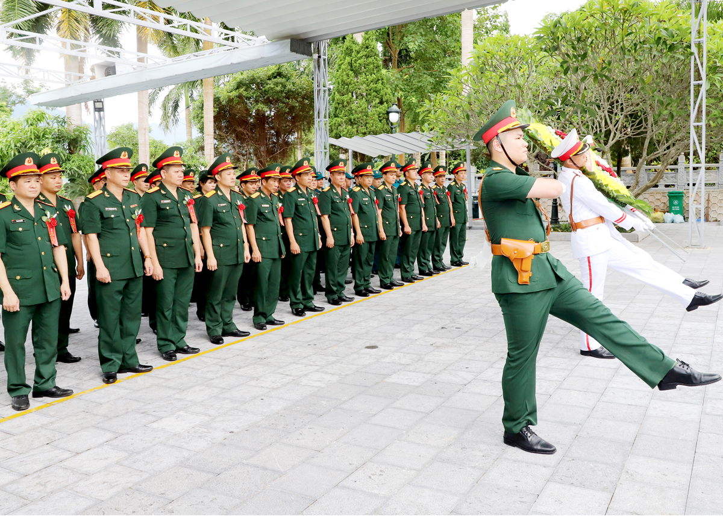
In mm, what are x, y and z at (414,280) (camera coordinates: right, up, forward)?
(831, -361, 9867)

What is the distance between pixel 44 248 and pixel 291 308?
3.39 metres

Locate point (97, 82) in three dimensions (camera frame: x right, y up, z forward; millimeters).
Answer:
(-7209, 4801, 17078)

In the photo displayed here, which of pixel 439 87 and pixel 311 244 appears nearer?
pixel 311 244

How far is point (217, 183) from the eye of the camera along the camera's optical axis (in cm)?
652

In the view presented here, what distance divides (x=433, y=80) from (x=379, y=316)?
22761mm

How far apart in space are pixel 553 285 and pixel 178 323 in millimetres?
3743

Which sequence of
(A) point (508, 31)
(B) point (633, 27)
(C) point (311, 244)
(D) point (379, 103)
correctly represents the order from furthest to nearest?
(A) point (508, 31) → (D) point (379, 103) → (B) point (633, 27) → (C) point (311, 244)

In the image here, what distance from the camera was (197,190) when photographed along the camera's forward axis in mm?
7906

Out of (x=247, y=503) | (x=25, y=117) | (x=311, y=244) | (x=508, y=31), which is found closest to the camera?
(x=247, y=503)

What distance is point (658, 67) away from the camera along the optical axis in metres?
13.4

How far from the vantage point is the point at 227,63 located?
13.1m

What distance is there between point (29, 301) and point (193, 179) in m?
3.26

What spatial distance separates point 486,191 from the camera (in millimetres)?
3379

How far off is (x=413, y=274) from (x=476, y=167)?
2730 centimetres

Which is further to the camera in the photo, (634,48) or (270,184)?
(634,48)

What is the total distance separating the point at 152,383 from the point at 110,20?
23.7 m

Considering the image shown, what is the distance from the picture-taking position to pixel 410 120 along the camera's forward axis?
31078 millimetres

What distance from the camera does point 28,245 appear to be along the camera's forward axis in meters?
4.54

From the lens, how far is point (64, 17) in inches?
914

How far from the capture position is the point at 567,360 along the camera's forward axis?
5.21m

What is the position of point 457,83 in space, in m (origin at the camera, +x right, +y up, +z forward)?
(2.49, 4.52, 16.19)
